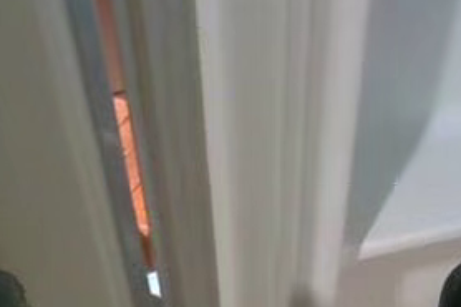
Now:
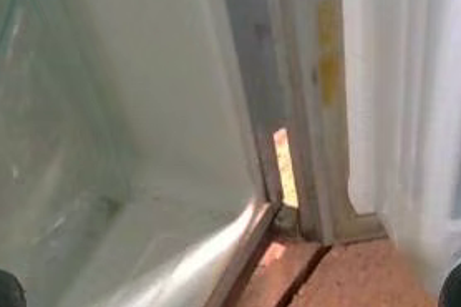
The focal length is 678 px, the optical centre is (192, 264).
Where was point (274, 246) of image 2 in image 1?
out of view
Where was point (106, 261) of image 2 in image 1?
out of view
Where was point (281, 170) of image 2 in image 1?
out of view
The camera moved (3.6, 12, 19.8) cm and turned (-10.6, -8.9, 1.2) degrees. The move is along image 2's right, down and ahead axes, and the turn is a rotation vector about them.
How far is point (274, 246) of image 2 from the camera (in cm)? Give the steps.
Match in image 1: out of view, so can't triangulate
Depth by eye: about 46.6 cm
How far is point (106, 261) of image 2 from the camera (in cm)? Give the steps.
Match in image 1: out of view, so can't triangulate
Depth by eye: about 42.8 cm
